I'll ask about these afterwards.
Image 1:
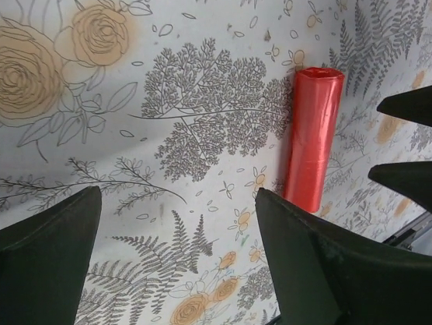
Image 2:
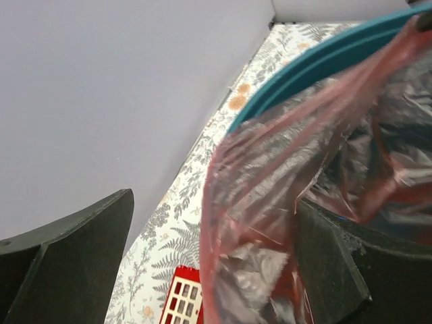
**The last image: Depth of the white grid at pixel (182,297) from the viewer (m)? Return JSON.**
{"answer_m": 0.383}

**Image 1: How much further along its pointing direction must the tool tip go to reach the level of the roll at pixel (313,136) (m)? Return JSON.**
{"answer_m": 0.073}

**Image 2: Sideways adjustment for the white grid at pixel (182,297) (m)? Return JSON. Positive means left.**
{"left_m": 0.040}

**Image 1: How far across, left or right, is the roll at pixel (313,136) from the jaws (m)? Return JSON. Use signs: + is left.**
{"left_m": -0.097}

